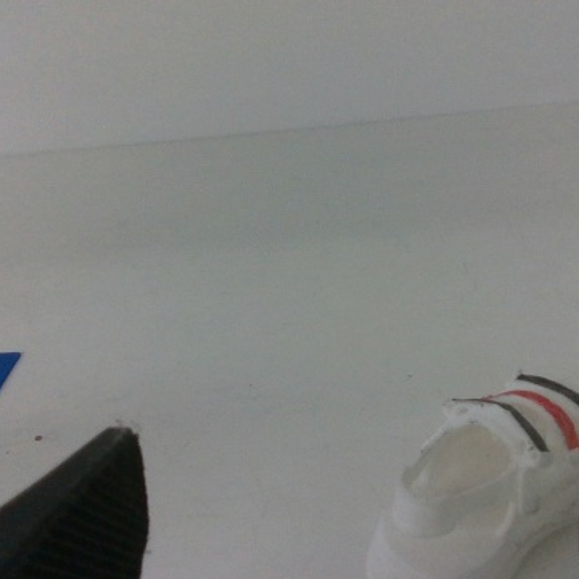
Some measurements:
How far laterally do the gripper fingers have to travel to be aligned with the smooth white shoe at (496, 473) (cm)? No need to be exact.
5 cm right or so.
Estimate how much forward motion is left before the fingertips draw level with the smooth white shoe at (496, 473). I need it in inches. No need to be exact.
Approx. 4 in.
